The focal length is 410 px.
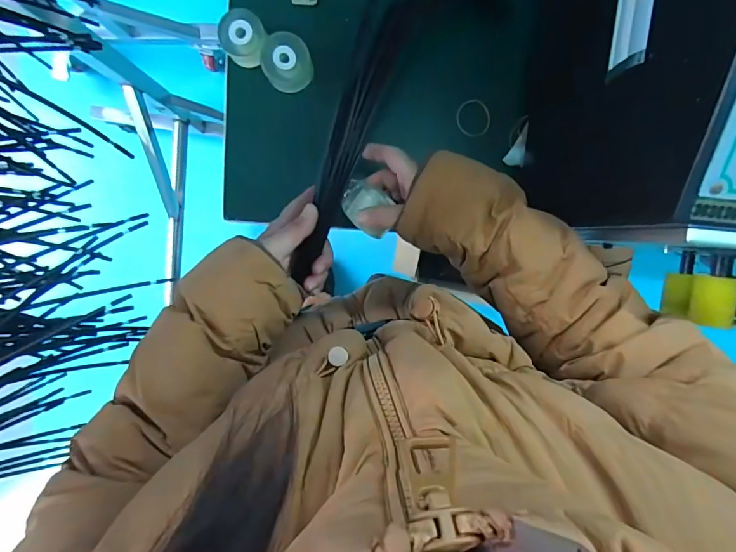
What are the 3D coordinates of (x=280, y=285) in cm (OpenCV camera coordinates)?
(-7.7, 0.9, 36.6)

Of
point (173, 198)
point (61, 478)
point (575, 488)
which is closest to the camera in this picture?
point (575, 488)

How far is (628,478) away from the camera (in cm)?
17.5

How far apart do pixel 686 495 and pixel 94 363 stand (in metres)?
0.440

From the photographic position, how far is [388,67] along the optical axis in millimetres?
398

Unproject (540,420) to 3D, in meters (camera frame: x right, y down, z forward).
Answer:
(0.089, 0.074, 0.210)

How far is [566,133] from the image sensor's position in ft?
1.532

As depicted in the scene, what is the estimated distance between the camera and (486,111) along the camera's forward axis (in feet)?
1.692

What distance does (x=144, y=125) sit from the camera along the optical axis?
914mm

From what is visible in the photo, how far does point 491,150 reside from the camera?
517 mm

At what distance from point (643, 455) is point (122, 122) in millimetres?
1423

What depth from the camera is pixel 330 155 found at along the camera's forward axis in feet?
1.253

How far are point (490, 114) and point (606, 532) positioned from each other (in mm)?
519

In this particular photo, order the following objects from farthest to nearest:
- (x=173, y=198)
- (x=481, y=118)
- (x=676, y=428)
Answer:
1. (x=173, y=198)
2. (x=481, y=118)
3. (x=676, y=428)

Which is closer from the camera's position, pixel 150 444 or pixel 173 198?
pixel 150 444

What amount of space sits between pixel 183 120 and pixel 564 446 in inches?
44.66

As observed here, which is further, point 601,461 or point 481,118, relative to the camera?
point 481,118

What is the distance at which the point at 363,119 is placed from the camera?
388 mm

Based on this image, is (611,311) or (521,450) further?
(611,311)

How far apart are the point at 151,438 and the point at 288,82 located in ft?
1.308

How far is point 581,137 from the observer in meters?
0.456

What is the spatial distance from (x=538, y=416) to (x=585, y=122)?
37.1 cm

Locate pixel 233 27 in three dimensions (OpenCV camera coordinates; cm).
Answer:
(-15.1, -28.0, 46.1)
